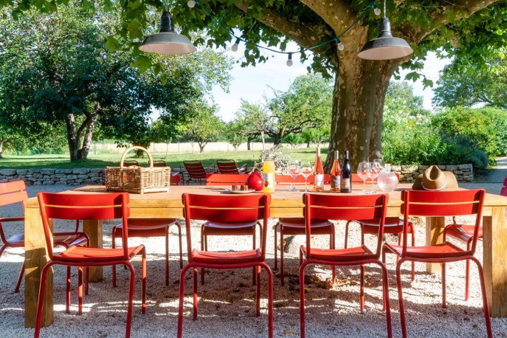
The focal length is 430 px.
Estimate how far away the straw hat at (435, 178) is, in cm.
301.8
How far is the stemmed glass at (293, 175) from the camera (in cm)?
363.6
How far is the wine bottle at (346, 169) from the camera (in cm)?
323.4
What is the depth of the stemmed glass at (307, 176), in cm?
356.4
